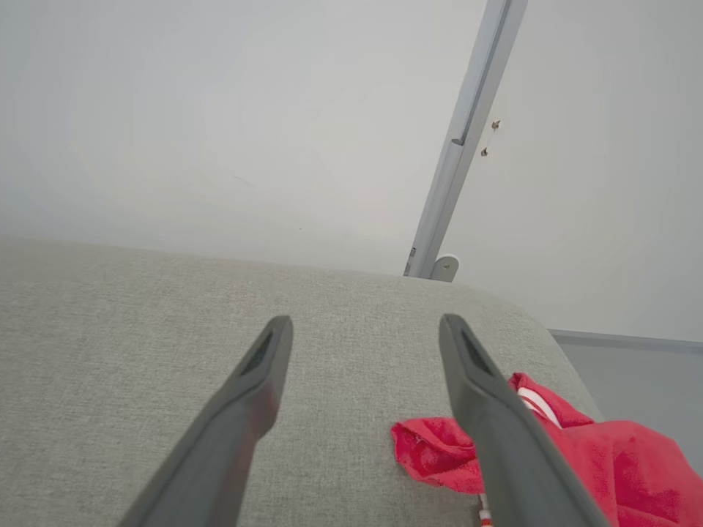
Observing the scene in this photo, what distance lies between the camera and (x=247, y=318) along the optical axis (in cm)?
32.9

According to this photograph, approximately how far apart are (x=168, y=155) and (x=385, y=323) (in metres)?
0.344

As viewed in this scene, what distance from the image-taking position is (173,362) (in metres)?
0.276

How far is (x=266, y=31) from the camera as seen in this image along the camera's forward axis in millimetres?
391

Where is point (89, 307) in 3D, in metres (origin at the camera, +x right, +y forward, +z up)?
(-0.221, 0.308, -0.037)

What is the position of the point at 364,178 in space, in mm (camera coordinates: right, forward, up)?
(19, 521, 122)

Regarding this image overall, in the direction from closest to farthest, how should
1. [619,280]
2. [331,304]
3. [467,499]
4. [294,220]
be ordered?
[467,499] → [331,304] → [294,220] → [619,280]

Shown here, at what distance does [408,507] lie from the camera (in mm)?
228

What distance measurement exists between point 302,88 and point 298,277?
0.750ft

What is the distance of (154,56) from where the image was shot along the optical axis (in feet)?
1.278

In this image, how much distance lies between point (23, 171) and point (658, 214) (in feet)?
3.270

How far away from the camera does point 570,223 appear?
25.62 inches

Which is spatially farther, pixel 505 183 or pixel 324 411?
pixel 505 183

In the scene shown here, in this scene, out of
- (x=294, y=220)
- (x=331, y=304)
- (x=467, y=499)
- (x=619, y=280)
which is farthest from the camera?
(x=619, y=280)

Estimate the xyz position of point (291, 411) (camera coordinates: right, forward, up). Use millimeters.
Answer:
(-42, 263, -106)

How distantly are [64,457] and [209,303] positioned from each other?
15.3 cm

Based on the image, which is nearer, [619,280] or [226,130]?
[226,130]

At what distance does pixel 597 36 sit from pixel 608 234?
35.7 centimetres

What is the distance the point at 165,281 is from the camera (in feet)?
1.157

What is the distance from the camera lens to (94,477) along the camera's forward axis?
0.206 meters

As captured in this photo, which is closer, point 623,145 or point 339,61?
point 339,61

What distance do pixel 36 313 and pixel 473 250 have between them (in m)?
0.620

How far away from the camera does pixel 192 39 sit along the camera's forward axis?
385 millimetres
